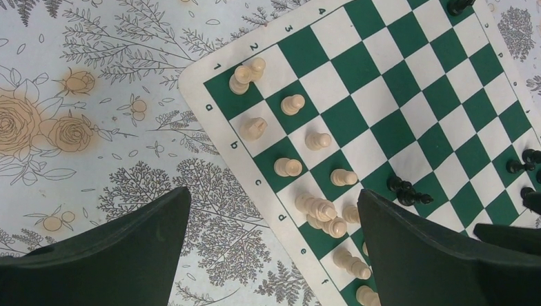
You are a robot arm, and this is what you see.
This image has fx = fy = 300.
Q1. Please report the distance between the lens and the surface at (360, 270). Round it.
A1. About 24cm.

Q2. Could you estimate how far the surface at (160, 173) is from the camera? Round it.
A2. About 24cm.

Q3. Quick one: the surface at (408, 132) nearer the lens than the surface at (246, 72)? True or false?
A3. False.

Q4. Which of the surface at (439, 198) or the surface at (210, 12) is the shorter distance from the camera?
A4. The surface at (210, 12).

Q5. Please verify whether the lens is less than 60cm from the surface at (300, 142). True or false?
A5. True.

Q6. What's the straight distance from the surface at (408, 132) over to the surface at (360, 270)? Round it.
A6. About 14cm.

